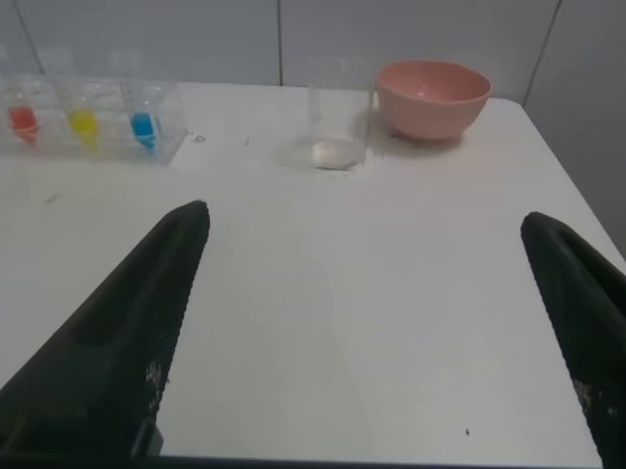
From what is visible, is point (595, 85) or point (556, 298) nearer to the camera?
point (556, 298)

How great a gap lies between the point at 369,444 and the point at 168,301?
0.215 metres

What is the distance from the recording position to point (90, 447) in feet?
0.214

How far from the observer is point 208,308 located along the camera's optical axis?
13.64 inches

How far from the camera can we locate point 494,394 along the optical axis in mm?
285

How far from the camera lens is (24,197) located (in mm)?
465

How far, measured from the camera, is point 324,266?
0.382 metres

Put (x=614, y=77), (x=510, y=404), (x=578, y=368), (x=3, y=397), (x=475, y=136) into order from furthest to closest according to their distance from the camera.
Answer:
1. (x=614, y=77)
2. (x=475, y=136)
3. (x=510, y=404)
4. (x=578, y=368)
5. (x=3, y=397)

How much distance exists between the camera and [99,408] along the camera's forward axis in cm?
6.7

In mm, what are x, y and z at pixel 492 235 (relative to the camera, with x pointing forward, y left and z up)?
(414, -179, -1)

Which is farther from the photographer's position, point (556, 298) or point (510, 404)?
point (510, 404)

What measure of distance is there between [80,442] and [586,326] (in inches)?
3.78

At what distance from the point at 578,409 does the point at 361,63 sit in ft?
1.838

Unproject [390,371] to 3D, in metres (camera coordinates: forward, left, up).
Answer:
(0.300, -0.056, -0.098)

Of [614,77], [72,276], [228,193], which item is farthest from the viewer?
[614,77]

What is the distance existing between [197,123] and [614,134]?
691 millimetres

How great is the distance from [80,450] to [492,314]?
13.03 inches

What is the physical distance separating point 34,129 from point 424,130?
0.475m

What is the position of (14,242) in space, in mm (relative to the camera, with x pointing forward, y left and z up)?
(409, 282, -8)

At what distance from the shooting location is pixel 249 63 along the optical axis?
26.87 inches

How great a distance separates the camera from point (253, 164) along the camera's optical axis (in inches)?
20.25

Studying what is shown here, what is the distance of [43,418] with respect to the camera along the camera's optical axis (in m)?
0.062

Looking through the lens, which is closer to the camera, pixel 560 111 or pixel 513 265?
pixel 513 265
